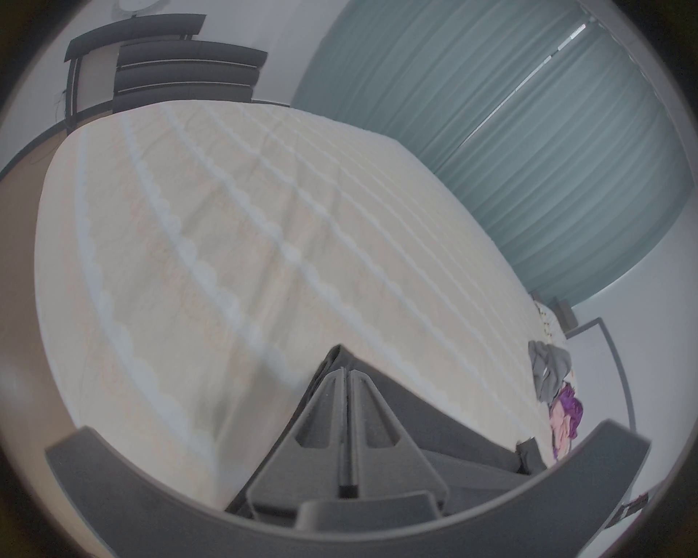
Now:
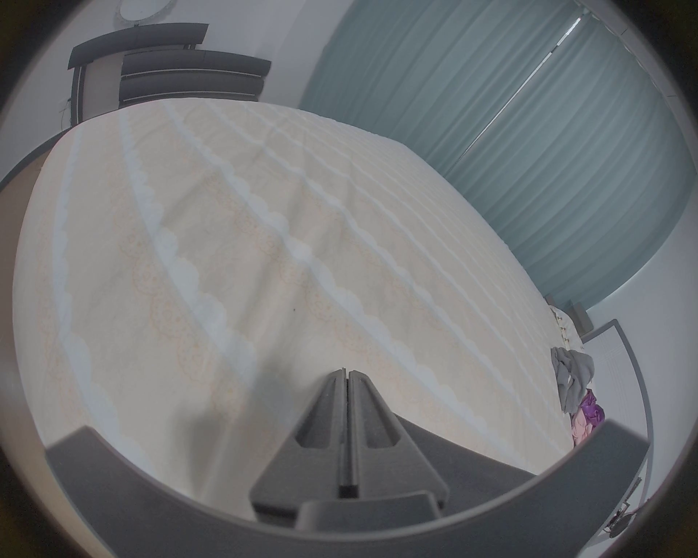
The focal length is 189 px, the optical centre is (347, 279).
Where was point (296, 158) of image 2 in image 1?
[289, 167]
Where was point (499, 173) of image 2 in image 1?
[490, 171]
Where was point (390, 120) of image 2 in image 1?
[385, 115]
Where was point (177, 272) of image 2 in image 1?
[199, 272]
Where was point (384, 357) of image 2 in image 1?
[356, 336]
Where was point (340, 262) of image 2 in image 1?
[324, 262]
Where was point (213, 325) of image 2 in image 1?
[230, 310]
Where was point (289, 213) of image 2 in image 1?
[284, 221]
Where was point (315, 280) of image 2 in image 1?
[303, 277]
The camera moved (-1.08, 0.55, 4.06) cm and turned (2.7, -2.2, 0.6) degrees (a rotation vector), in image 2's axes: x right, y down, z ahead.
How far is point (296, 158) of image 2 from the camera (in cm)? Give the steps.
Match in image 1: (289, 167)
Lens distortion: too large to triangulate
Depth ≈ 22.0 cm
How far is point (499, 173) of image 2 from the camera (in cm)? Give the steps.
Match in image 1: (490, 171)
Lens distortion: too large to triangulate
Depth ≈ 98.7 cm
